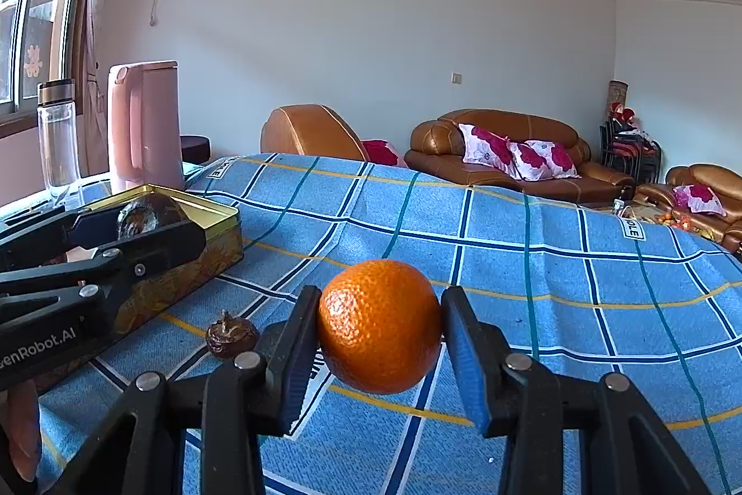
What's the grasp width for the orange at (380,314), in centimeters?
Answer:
Looks like 3.8 centimeters.
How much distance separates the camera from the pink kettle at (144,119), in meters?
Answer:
The depth is 0.407 meters.
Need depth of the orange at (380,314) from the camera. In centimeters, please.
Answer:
I'd say 9.5 centimeters.
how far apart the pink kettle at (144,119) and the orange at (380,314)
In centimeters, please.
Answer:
Roughly 49.1 centimeters.
